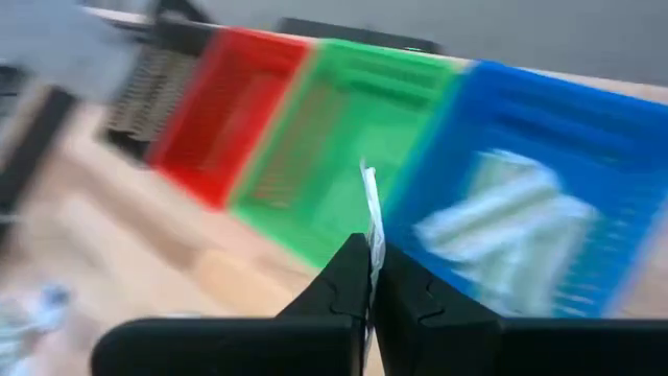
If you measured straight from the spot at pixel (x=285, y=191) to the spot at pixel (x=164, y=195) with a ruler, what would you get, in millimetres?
172 millimetres.
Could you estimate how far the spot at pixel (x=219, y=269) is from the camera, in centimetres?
31.2 centimetres.
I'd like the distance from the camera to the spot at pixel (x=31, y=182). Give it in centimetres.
50.6 centimetres.
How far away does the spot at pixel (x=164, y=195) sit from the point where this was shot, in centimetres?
37.3 centimetres.
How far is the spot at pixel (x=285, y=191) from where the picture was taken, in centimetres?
28.4 centimetres.
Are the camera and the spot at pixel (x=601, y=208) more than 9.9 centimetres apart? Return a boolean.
True
